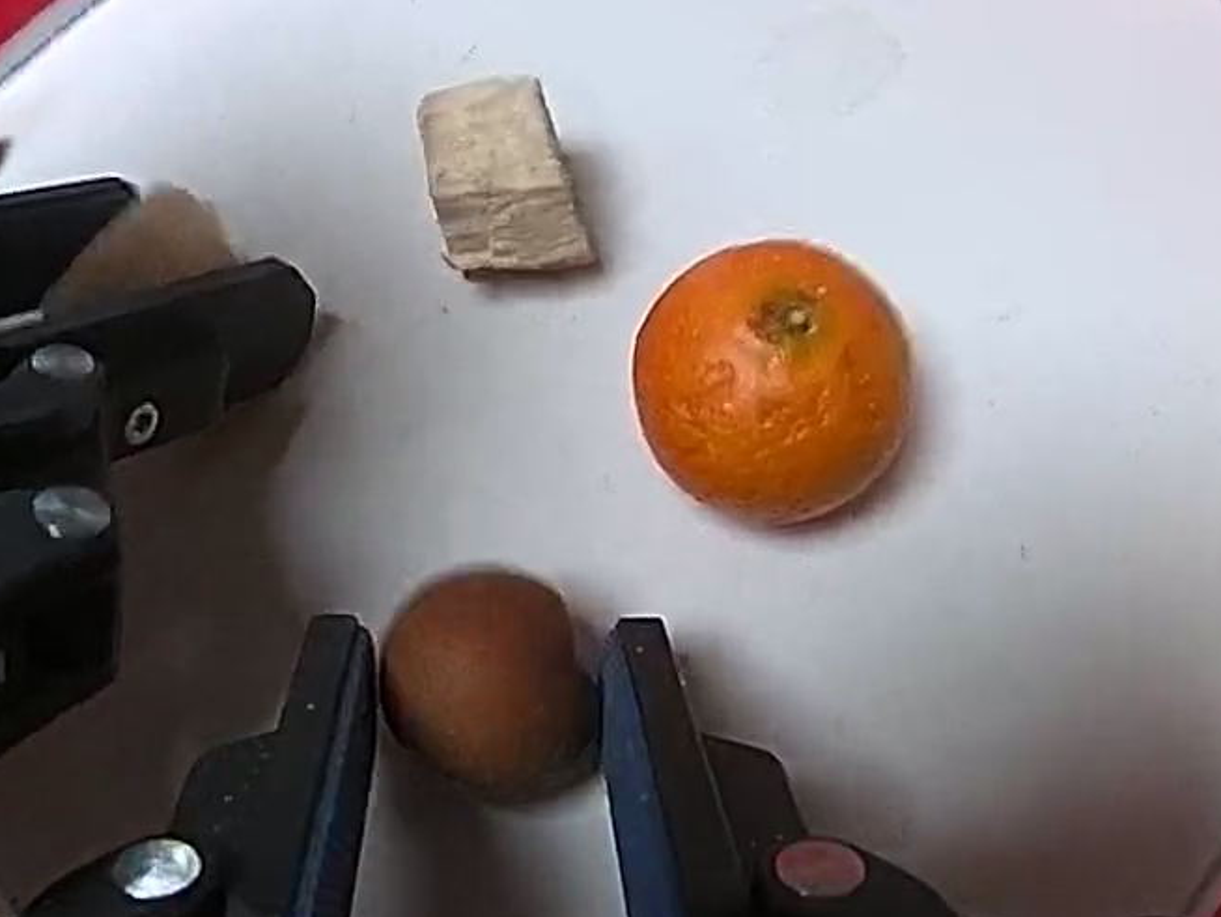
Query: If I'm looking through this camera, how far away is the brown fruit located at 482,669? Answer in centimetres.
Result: About 11.1 centimetres from the camera.
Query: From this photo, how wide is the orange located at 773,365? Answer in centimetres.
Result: I'd estimate 3.1 centimetres.
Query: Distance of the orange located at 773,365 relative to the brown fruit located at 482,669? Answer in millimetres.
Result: Roughly 43 millimetres.
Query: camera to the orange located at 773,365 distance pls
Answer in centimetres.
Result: It's about 11.8 centimetres away.
